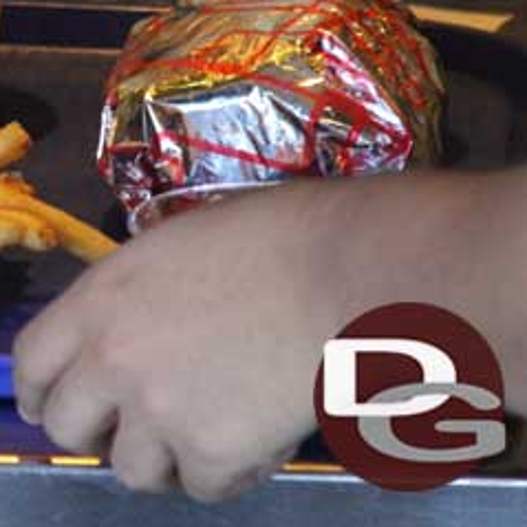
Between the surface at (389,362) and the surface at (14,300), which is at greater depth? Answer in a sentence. The surface at (14,300) is further.
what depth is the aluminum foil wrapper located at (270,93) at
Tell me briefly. Estimated at 43.0 in.
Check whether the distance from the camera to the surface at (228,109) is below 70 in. yes
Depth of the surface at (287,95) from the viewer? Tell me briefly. Depth: 43.0 in.
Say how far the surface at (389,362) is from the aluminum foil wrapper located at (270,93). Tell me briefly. Looks like 6.6 in.
